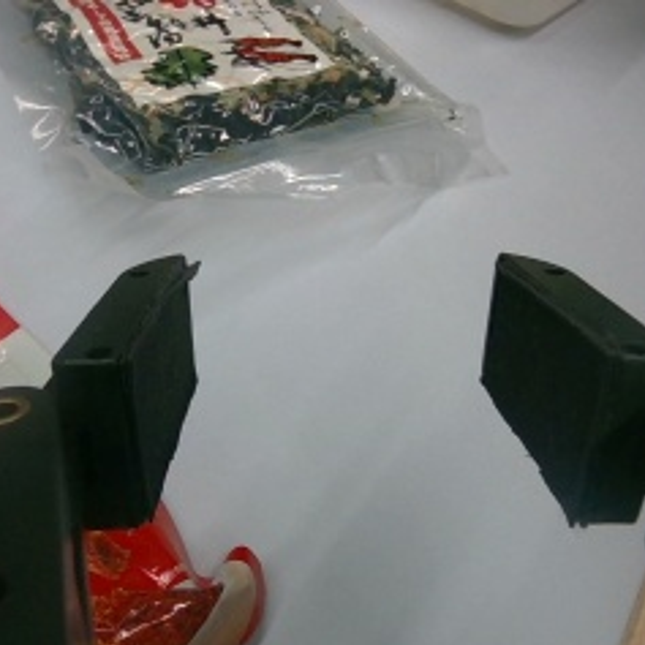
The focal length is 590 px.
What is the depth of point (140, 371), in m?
0.080
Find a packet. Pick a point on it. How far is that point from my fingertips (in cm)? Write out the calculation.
Where the fingertips would meet: pixel (330, 301), depth ≈ 10.8 cm
Packet: pixel (221, 96), depth ≈ 24.8 cm
Ahead = object depth − fingertip depth = 24.8 − 10.8 = 14.0 cm
Right of the fingertips ≈ -4.0 cm
Down from the fingertips ≈ -9.3 cm
Straight-line distance = √(ahead² + right² + down²) = √(14.0² + (-4.0)² + (-9.3)²) = 17.3 cm
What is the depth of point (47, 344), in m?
0.185
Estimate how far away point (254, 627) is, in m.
0.142
